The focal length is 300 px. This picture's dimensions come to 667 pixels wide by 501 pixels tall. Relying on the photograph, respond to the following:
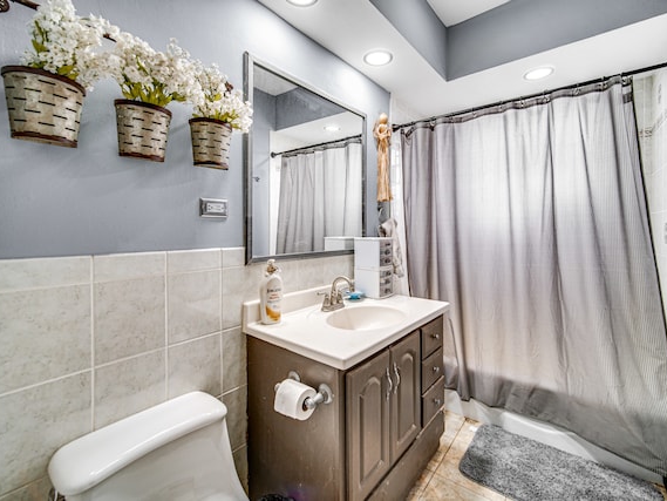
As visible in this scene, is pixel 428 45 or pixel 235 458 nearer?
pixel 235 458

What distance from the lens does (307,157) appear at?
5.21ft

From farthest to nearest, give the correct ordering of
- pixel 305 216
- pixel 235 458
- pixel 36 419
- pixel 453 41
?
pixel 453 41 → pixel 305 216 → pixel 235 458 → pixel 36 419

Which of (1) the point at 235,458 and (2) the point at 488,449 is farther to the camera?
(2) the point at 488,449

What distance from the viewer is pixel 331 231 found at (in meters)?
1.76

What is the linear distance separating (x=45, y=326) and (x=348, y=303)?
3.98ft

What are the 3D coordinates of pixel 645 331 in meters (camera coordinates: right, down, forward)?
(1.55, 0.40, 1.45)

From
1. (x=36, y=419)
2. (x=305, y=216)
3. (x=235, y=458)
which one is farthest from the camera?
(x=305, y=216)

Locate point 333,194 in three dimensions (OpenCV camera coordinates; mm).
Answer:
(3, -331, 1767)

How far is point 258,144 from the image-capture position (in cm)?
133

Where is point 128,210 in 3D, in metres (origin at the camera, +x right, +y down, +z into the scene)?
(-0.66, -0.13, 0.99)

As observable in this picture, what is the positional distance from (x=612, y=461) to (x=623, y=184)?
4.75 feet

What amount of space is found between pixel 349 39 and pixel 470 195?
1166 millimetres

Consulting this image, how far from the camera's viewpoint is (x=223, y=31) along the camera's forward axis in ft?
3.98

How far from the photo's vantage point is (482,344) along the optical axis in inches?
76.3

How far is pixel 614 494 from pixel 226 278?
2065 mm

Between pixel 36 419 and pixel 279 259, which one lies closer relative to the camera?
pixel 36 419

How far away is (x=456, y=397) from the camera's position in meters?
2.08

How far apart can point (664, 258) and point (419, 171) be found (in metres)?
1.37

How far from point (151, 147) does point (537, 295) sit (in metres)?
2.02

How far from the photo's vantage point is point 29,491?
2.72ft

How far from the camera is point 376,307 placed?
166 cm

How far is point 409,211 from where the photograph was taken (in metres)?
2.18
